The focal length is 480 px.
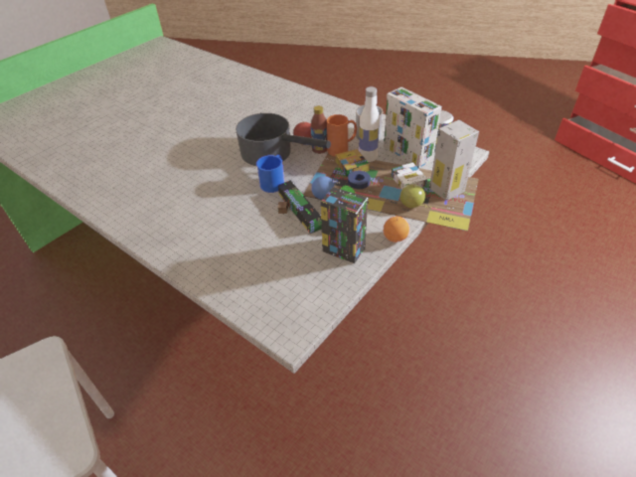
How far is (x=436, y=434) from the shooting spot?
1575 mm

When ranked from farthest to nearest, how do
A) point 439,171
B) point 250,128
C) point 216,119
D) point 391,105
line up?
point 216,119 > point 250,128 > point 391,105 > point 439,171

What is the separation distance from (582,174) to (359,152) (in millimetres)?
1635

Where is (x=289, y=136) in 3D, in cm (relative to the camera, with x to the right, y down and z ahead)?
(-8.6, -31.0, 145.0)

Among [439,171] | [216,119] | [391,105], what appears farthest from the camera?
[216,119]

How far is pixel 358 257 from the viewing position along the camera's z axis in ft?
3.981

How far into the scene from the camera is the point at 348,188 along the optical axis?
1.342m

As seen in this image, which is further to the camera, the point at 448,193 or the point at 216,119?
the point at 216,119

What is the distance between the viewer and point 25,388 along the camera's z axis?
1237 millimetres

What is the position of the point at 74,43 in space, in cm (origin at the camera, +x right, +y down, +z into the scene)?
(-101.7, -81.4, 198.5)

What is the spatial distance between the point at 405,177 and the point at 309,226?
34.4cm

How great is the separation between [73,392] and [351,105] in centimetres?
128.0

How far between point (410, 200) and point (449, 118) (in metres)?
0.348

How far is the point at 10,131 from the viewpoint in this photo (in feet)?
5.611

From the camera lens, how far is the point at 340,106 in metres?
1.759

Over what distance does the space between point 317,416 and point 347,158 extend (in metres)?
0.877

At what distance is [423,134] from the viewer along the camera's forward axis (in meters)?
1.390

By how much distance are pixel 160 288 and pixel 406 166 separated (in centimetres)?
121.4

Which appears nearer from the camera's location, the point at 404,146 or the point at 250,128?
the point at 404,146

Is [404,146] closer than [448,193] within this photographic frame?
No

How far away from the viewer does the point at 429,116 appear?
135.8cm

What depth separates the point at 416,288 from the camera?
2.012m

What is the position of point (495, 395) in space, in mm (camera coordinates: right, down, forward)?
(620, 547, 1666)
